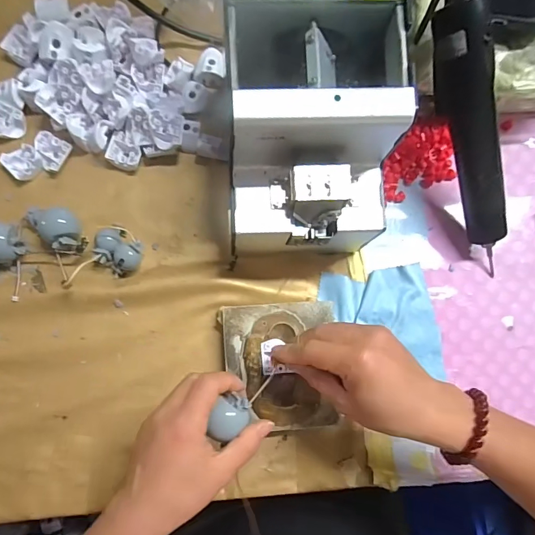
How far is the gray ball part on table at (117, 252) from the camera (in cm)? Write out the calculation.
Edges: (118, 227), (118, 276)
True span ≈ 4.6 cm
Apparent span = 276 - 227 = 49 px
Focal length ≈ 410 px
Distance = focal length * true span / apparent span = 410 * 4.6 / 49 = 38.5 cm
